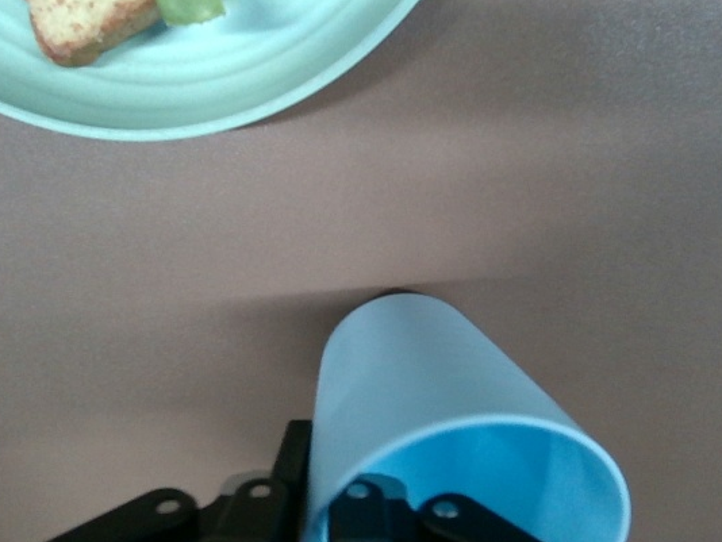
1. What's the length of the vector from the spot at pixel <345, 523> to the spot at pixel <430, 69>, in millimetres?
I'd say 128 millimetres.
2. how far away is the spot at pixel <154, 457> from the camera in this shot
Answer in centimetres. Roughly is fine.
About 22 centimetres.
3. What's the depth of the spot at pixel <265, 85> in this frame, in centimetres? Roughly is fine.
Looks like 15 centimetres.
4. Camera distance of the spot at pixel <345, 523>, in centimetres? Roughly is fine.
I'd estimate 10 centimetres.
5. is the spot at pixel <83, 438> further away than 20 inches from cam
No.
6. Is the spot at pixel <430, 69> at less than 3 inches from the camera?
No.
